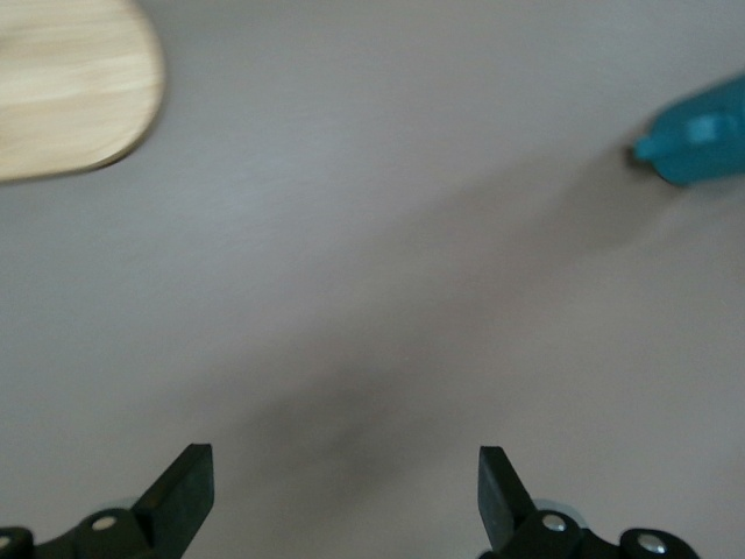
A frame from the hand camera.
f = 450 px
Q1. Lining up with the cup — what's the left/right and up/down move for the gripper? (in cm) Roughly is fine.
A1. Right 26 centimeters, up 15 centimeters.

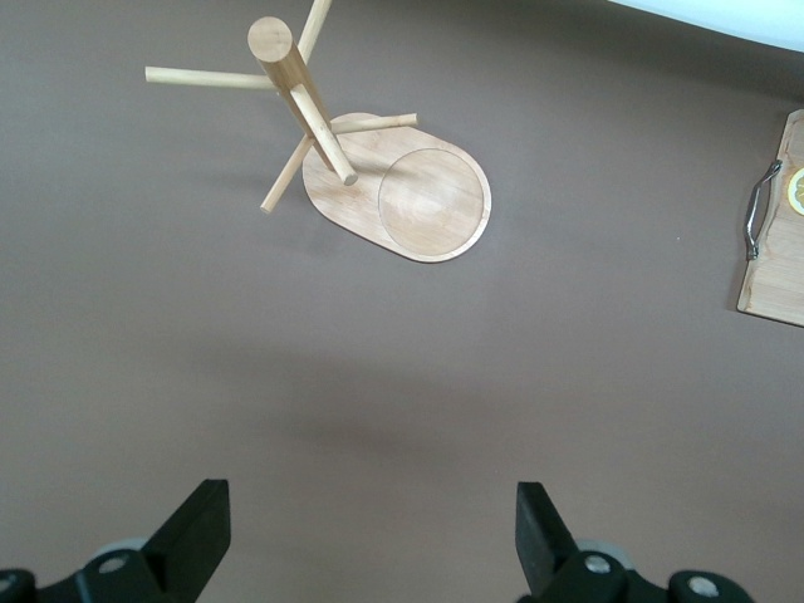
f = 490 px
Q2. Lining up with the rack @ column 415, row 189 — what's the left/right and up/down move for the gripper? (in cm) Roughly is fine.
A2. Right 2 centimeters, up 16 centimeters.

